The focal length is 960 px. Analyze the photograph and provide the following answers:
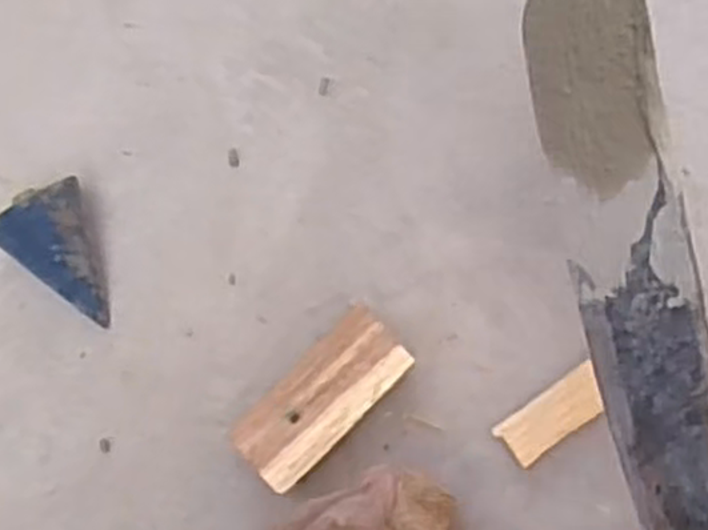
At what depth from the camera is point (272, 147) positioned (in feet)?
1.530

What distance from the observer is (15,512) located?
424 millimetres

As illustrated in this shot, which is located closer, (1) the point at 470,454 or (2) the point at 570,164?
(2) the point at 570,164

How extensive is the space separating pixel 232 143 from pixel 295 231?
0.176 feet

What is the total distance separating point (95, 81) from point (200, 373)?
15.4 centimetres

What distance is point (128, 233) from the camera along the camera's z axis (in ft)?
1.496

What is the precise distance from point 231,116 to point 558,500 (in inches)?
9.26

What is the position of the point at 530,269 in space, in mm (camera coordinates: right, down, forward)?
(81, 2, 447)

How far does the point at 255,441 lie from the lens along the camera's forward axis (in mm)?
401

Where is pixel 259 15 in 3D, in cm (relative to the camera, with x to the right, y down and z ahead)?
(-4.8, -12.6, 48.4)

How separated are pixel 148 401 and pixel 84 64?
16.9 centimetres

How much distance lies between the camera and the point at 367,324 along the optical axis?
1.354 ft

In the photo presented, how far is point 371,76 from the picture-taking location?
475 mm

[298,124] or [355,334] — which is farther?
[298,124]

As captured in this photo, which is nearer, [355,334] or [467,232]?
[355,334]

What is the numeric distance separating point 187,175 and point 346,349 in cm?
12.2

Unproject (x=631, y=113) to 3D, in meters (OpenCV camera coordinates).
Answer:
(0.092, -0.050, 0.324)

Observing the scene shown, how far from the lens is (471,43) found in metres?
0.475

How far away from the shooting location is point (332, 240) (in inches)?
17.97

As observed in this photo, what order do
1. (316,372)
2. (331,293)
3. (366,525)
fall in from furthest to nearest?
1. (331,293)
2. (316,372)
3. (366,525)

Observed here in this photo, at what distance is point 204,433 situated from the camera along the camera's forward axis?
17.13 inches

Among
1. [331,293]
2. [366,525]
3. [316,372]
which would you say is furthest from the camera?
[331,293]

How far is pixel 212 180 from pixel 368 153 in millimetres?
76
